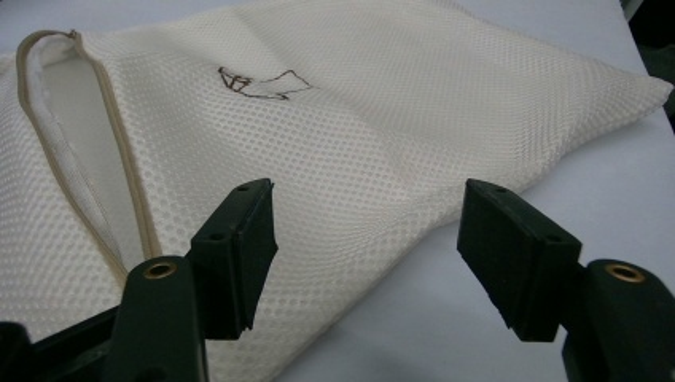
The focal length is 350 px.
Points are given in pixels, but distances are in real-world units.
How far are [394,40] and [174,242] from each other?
0.764 feet

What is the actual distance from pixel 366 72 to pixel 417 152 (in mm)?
87

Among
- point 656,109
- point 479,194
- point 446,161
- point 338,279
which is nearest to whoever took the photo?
point 479,194

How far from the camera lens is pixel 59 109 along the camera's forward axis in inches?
7.72

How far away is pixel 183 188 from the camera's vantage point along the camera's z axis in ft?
0.464

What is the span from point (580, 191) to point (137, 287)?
225mm

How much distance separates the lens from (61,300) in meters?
0.130

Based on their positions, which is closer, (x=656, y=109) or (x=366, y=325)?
(x=366, y=325)

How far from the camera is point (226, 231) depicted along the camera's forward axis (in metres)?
0.075

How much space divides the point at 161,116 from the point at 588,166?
241 mm

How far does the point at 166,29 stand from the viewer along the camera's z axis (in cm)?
27.9

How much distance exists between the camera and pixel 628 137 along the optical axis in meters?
0.226

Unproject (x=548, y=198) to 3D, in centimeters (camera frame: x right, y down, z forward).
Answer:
(12.0, 0.4, 19.5)

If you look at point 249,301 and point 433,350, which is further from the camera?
point 433,350

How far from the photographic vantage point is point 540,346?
0.489 ft

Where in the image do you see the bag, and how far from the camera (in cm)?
[382, 120], 21.2 cm

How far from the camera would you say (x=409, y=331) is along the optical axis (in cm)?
15.0

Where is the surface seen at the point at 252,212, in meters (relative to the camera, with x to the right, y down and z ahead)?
(-0.021, 0.005, 0.085)
